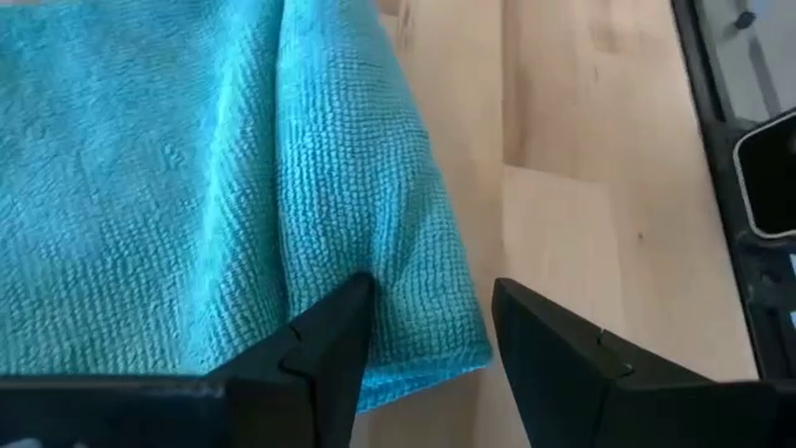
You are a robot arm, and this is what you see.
- Which way to the teal towel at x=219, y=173 from the tool tip, left or right? Reply in plain English.
- The teal towel lies to the gripper's left.
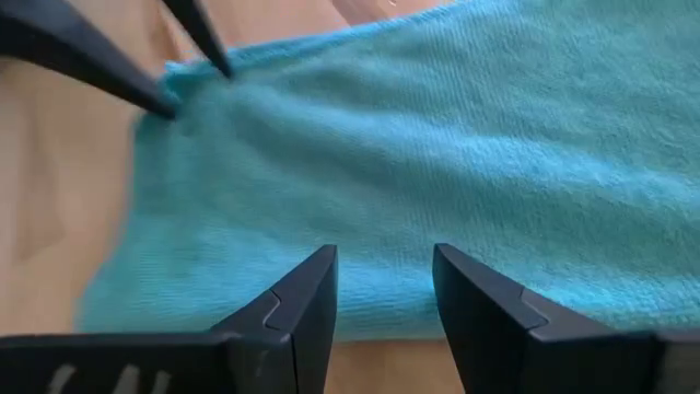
- Which way to the teal towel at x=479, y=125 from the tool tip, left or right? Reply in plain English.
- The teal towel lies to the gripper's right.
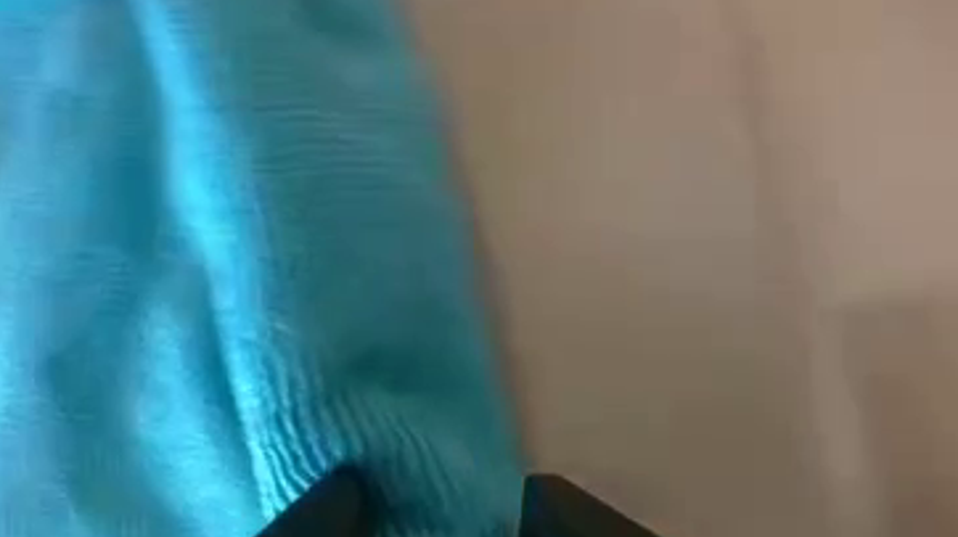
- Which way to the teal towel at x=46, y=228 from the tool tip, left or right? Reply in plain English.
- The teal towel lies to the gripper's left.
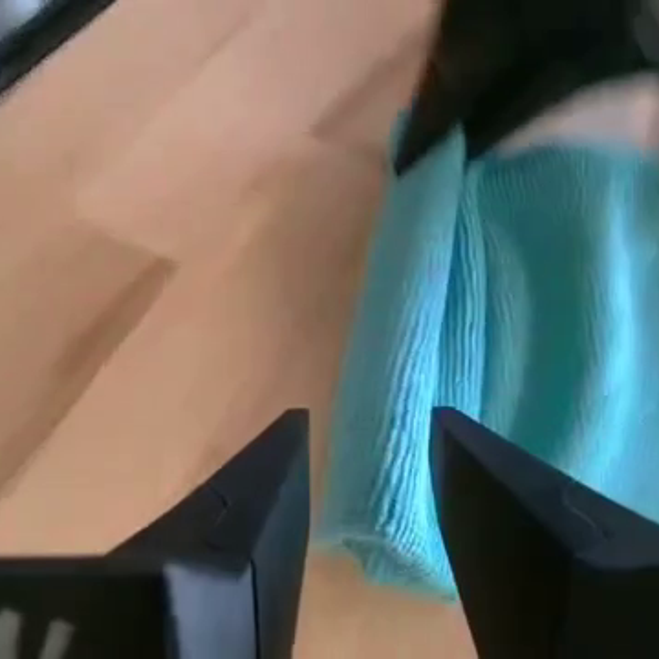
- Which way to the teal towel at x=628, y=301 from the tool tip, left or right? Reply in plain English.
- The teal towel lies to the gripper's right.
